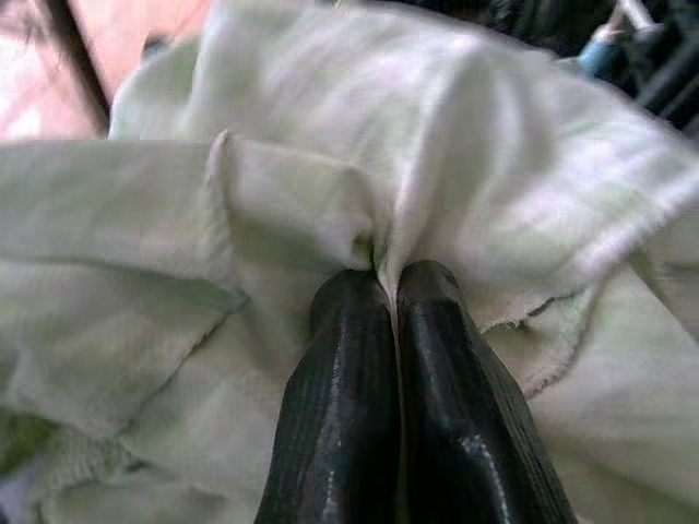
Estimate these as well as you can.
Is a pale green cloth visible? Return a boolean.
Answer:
true
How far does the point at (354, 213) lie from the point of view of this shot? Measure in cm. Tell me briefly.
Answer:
I'd estimate 8.8 cm.
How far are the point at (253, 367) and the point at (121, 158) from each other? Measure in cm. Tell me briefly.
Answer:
Roughly 4.7 cm in a straight line.
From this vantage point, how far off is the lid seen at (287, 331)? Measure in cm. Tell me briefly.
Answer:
I can't see the lid here.
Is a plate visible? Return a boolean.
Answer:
false
